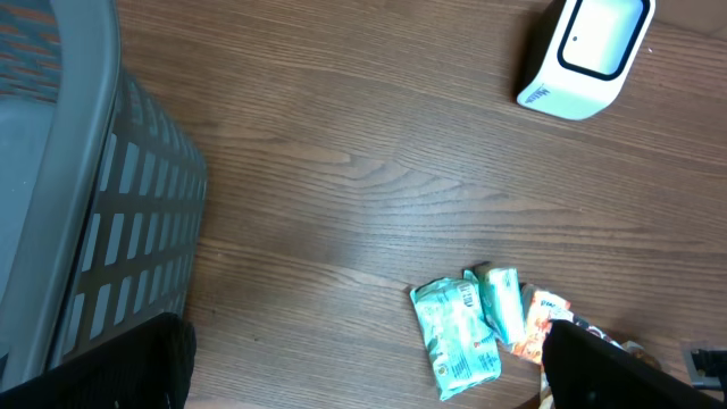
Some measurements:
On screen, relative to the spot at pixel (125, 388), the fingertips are higher.
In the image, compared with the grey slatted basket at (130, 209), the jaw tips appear lower.
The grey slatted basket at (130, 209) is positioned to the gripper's left.
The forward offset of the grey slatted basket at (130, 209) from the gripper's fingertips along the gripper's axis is 10.1 centimeters.
